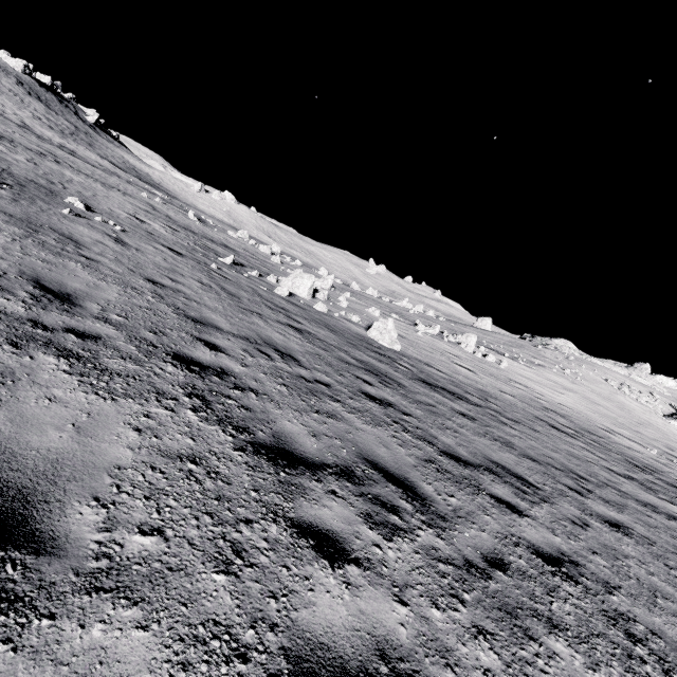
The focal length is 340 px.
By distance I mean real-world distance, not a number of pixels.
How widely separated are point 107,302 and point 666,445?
3797 centimetres

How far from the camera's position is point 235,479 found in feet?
10.6

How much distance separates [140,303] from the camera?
6.39m

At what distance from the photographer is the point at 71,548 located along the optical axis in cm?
204

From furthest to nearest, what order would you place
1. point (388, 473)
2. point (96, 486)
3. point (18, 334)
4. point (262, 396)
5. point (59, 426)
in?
point (262, 396) > point (388, 473) > point (18, 334) > point (59, 426) > point (96, 486)

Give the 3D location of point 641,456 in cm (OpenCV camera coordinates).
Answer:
(1644, 640, 1836)

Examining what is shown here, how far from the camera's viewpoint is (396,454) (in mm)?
5484

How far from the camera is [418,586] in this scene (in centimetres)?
306

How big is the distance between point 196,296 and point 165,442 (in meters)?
6.13

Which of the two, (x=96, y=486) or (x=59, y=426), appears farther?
(x=59, y=426)

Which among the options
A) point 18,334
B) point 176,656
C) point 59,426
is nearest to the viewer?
point 176,656

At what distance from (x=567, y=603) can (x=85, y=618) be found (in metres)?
4.76

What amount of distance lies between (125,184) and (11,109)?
2633cm

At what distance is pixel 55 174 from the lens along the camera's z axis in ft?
57.1

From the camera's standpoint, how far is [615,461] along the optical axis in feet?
47.2

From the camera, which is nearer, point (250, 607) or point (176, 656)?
point (176, 656)

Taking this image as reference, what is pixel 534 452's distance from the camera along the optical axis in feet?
33.1

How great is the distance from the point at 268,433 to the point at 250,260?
2100 centimetres

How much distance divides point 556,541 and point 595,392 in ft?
128

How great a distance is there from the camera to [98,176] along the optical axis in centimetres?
2684

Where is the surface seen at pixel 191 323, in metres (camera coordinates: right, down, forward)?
(-2.90, -0.30, 6.70)

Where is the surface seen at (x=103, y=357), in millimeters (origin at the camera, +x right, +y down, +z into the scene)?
(-2860, 225, 4113)

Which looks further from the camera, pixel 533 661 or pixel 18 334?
pixel 18 334
